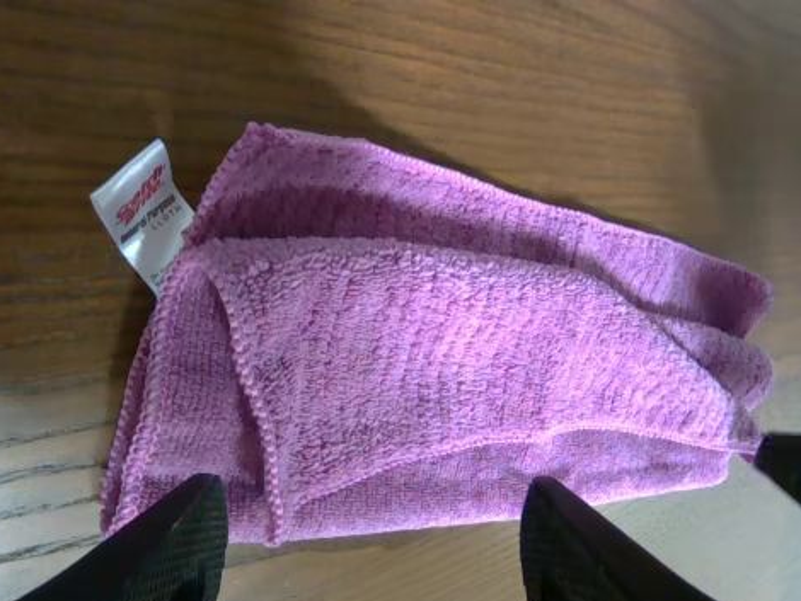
**Moving the purple cloth at column 426, row 341 toward the white tag: is that a move to the left or to the right in this view?**
left

**can you tell me if the white tag is down or up from the purple cloth at column 426, row 341 in the picture?**
up

